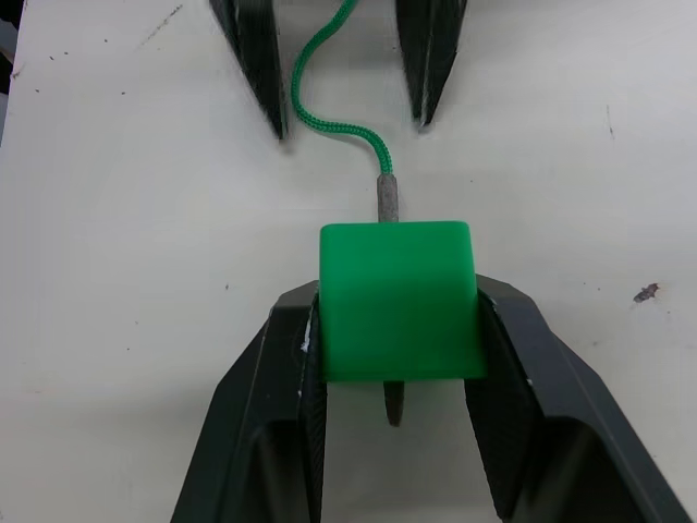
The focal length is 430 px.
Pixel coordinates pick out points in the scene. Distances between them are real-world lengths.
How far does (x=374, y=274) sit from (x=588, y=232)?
0.059 metres

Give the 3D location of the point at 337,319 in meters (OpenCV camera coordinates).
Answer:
(-0.002, 0.011, 0.075)

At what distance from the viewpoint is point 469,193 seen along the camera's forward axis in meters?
0.104

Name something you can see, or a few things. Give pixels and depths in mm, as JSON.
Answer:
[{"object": "green block", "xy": [396, 294], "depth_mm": 75}]

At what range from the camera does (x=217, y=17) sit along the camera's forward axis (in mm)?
95

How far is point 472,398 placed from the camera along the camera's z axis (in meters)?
0.082

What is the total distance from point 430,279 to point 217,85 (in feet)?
0.269

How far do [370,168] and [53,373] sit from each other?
8.7 cm

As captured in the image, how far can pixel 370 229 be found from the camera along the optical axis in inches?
3.15

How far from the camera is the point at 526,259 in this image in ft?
0.323

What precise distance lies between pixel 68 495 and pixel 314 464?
0.058m

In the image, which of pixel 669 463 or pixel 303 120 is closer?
pixel 669 463

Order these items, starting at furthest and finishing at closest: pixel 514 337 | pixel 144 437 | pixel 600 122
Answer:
pixel 600 122 > pixel 144 437 > pixel 514 337

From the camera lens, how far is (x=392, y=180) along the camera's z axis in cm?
10.2

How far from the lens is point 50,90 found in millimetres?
118

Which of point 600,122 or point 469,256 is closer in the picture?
point 469,256

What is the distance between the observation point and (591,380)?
6.1 cm

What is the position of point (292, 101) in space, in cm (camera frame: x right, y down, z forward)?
(-1.5, -4.1, 11.2)
